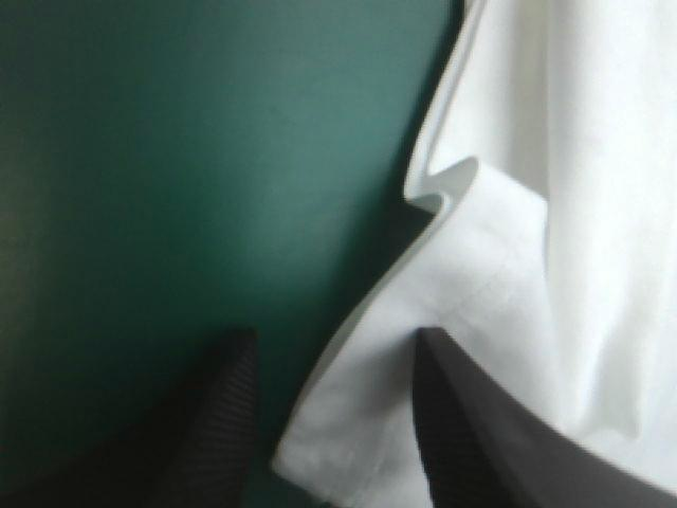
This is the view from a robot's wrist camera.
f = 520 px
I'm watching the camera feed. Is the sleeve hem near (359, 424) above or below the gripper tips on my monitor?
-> below
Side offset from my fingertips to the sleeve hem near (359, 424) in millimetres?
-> right: 4 millimetres
